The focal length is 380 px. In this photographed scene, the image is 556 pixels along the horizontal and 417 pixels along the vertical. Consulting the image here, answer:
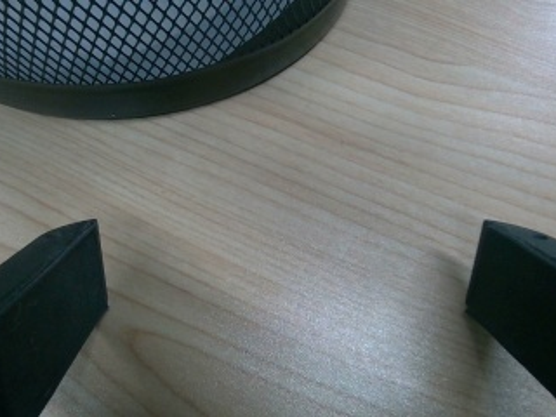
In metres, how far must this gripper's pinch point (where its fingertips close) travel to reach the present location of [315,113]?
0.044

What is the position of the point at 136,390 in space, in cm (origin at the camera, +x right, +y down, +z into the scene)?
(-3.3, 4.3, 8.6)

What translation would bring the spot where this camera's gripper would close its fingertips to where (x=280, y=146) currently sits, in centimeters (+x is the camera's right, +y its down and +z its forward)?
(0.0, -2.8, 0.8)

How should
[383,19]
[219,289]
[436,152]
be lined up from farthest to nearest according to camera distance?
[383,19]
[436,152]
[219,289]

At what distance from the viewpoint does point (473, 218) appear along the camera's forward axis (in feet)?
0.368

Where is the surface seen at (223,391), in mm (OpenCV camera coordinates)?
(-13, 43, 87)

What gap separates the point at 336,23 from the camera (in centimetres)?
14.6

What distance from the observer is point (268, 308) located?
97mm

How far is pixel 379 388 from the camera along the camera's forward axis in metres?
0.090

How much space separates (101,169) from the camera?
0.113m

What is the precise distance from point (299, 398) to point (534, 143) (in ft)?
0.351

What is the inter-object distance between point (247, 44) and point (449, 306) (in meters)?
0.091

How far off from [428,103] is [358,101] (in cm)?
2.3

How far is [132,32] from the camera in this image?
9.8 centimetres

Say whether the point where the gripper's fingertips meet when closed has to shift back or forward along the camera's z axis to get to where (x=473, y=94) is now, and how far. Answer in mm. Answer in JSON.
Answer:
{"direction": "forward", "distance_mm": 21}

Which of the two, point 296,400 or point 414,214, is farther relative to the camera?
point 414,214

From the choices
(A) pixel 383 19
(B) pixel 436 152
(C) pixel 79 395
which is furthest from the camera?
(A) pixel 383 19

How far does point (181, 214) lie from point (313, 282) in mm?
42

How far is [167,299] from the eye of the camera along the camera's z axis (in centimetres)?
9.7

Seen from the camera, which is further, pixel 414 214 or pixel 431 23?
pixel 431 23

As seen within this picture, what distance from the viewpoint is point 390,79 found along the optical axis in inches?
5.32

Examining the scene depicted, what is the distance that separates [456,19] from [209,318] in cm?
14.4

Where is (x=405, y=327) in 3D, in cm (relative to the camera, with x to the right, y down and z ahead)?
(3.2, 3.0, 9.7)

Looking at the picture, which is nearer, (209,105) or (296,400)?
(296,400)

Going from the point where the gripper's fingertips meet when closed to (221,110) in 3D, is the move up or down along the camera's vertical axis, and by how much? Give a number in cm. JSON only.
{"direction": "up", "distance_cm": 4.1}

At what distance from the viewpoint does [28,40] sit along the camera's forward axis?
0.093 meters

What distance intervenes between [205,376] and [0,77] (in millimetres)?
98
